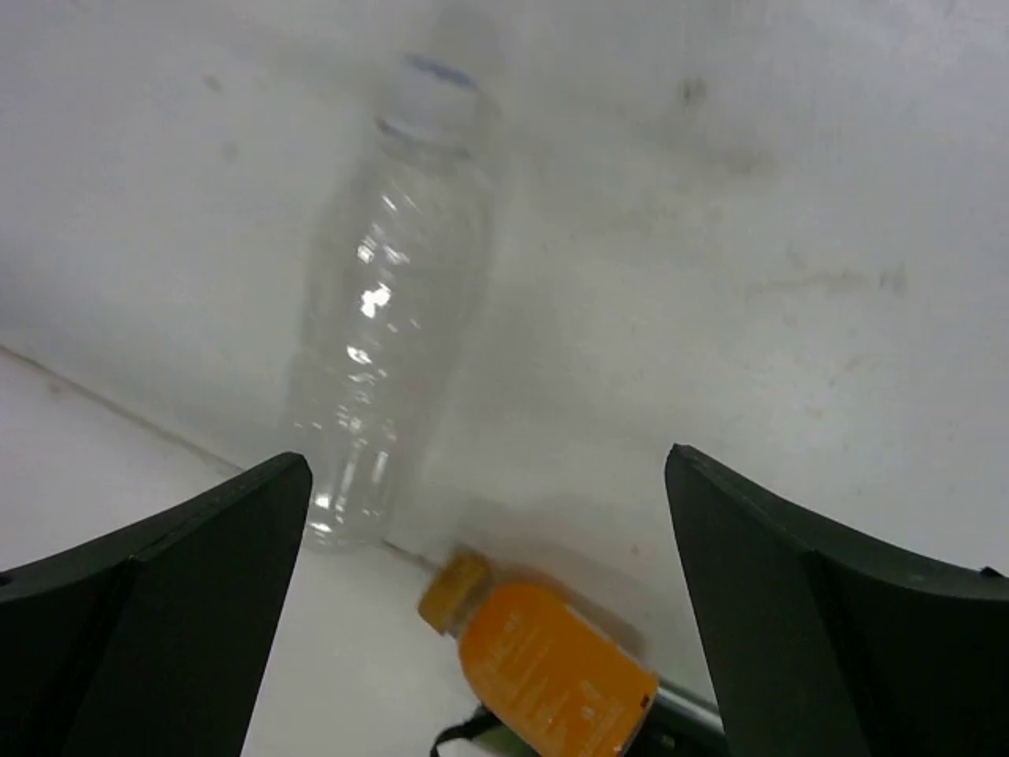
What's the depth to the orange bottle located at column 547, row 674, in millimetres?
289
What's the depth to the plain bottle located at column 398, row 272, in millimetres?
282
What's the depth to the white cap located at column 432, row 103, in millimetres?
246
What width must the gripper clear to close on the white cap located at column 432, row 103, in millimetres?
38
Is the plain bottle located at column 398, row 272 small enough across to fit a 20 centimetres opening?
Yes
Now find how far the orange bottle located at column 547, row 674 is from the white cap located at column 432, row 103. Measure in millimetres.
255
